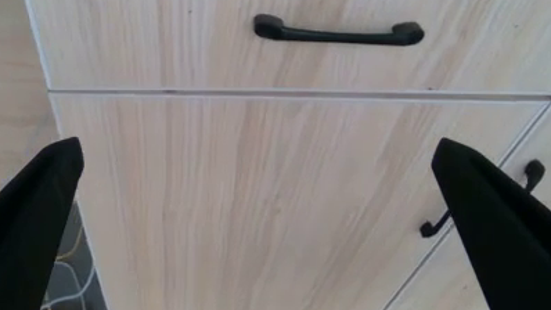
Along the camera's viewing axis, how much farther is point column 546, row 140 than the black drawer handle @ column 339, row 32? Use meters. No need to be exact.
0.17 m.
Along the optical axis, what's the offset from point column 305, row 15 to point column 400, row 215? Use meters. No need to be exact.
0.22 m.
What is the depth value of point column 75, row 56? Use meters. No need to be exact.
0.34 m.
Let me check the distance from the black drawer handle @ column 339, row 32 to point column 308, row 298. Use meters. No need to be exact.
0.47 m.
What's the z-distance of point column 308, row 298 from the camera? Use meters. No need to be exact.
0.70 m.
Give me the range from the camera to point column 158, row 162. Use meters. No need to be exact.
0.45 m.
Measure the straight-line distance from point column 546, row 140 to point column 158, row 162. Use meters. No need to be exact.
0.41 m.
